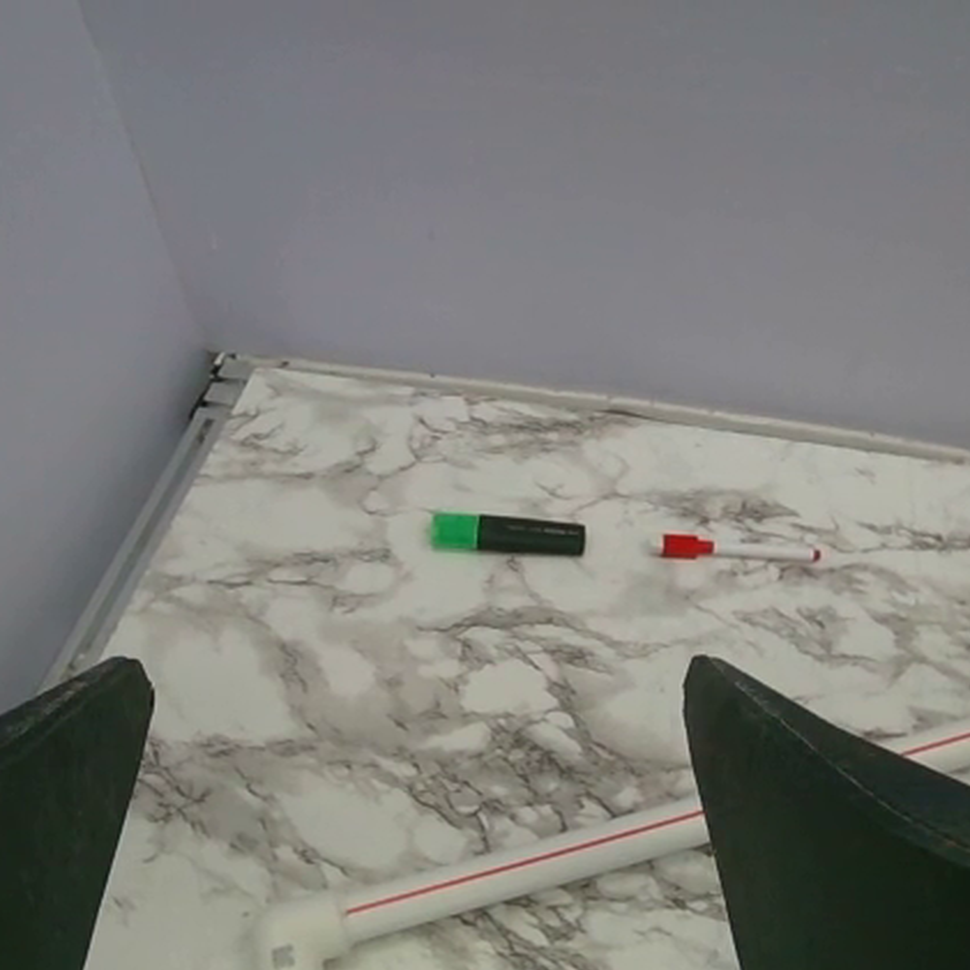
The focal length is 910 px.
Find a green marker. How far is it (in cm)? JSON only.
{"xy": [452, 531], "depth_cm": 61.8}
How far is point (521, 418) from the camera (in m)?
0.697
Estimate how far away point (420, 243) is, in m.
0.642
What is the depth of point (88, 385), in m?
0.622
